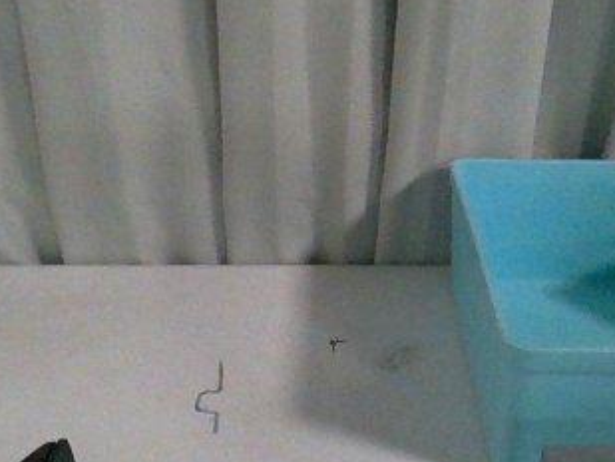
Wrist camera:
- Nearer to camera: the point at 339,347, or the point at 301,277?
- the point at 339,347
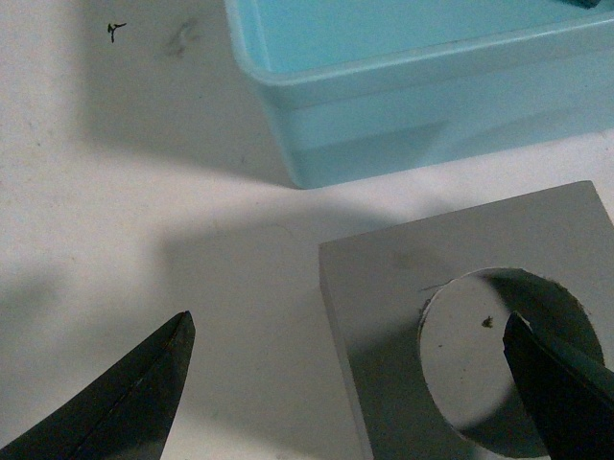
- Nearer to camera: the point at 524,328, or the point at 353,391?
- the point at 524,328
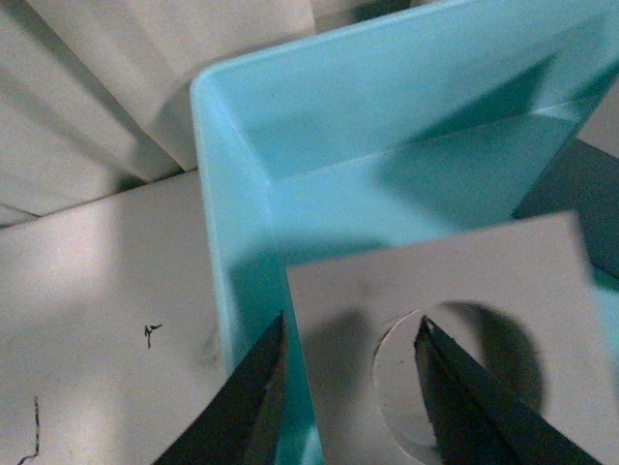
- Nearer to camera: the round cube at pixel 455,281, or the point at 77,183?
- the round cube at pixel 455,281
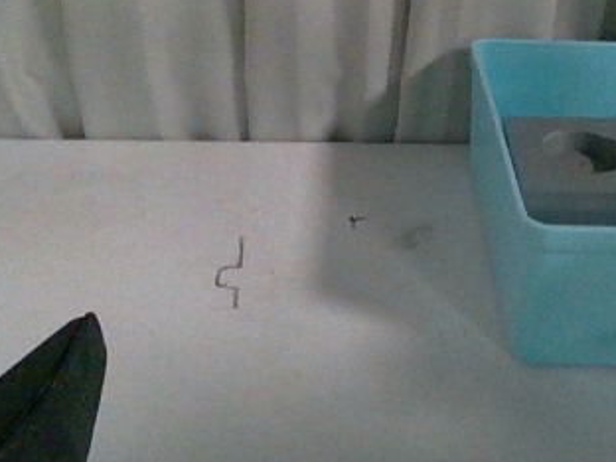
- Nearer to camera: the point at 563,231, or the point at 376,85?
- the point at 563,231
